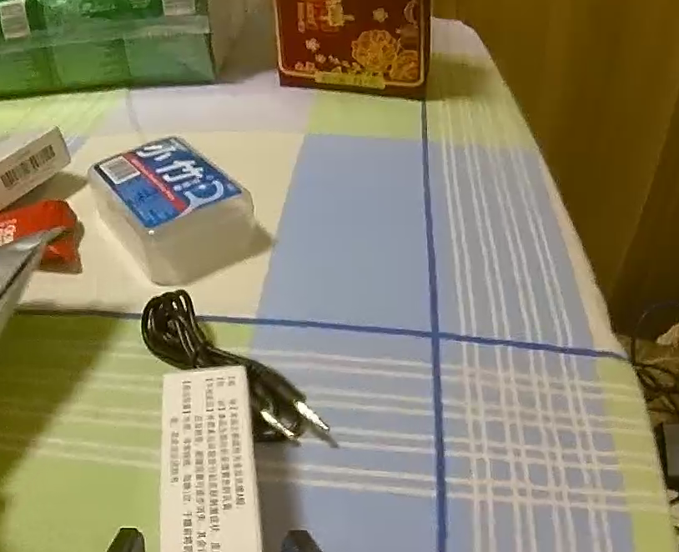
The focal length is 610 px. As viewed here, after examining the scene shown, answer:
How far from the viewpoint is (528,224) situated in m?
0.329

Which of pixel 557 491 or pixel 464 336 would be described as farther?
pixel 464 336

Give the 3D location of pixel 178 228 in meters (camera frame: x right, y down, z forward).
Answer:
(-0.070, -0.022, 0.268)

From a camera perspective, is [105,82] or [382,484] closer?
[382,484]

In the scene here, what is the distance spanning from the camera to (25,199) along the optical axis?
1.086 feet

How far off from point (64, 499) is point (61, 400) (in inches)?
1.86

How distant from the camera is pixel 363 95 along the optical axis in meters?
0.445

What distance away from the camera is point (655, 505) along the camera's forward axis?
0.661 feet

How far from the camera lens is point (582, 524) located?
7.66 inches

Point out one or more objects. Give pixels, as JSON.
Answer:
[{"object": "long white box", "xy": [214, 528]}, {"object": "coiled black cable", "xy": [214, 361]}]

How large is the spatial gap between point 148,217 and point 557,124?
0.562 meters

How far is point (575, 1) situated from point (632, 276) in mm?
392

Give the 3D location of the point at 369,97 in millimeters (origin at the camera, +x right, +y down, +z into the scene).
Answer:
(26, -130, 442)

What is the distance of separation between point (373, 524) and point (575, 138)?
24.49 inches

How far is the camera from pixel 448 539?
0.620 feet

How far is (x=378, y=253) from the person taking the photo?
30.2 cm

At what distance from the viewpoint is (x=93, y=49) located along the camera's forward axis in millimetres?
431

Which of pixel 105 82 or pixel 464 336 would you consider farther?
pixel 105 82
